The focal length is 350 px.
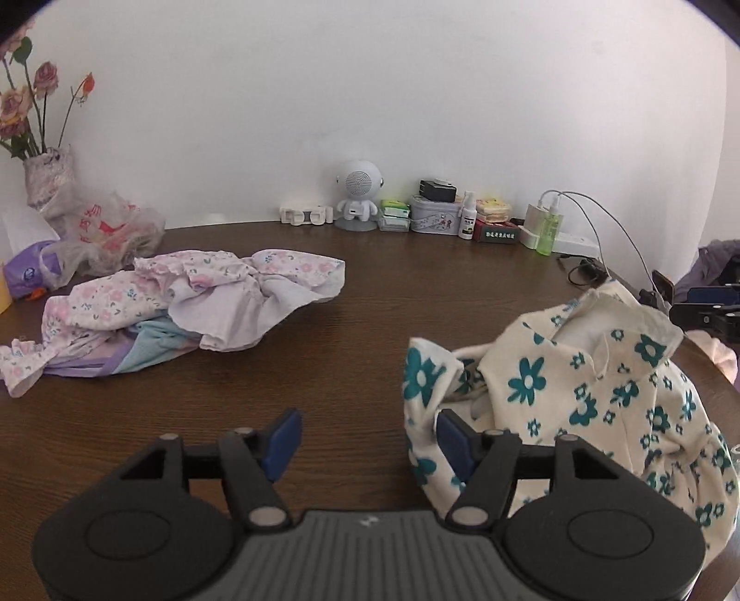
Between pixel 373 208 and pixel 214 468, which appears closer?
pixel 214 468

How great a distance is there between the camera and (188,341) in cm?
29.9

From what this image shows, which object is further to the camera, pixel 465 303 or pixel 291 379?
pixel 465 303

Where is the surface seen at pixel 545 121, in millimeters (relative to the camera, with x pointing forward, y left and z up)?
(583, -391, 472)

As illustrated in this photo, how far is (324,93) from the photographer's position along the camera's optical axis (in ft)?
1.715

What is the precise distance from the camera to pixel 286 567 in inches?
1.78

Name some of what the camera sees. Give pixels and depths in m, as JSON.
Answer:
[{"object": "dark wooden table", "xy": [351, 360], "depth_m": 0.321}]

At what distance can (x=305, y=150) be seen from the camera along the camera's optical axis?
0.587 m

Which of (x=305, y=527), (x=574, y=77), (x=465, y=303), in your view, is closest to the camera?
(x=305, y=527)

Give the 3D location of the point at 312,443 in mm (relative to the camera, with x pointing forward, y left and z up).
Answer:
(240, 41, -80)

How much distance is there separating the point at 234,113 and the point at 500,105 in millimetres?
533

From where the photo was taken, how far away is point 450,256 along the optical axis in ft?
1.823

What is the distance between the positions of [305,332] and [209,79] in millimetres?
543

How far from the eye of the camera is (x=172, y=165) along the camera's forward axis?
54.6 centimetres

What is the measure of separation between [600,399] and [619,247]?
0.855m

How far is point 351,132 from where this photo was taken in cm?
57.8

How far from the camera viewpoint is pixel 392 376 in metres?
0.307

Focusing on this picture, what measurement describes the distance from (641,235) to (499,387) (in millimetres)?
1015
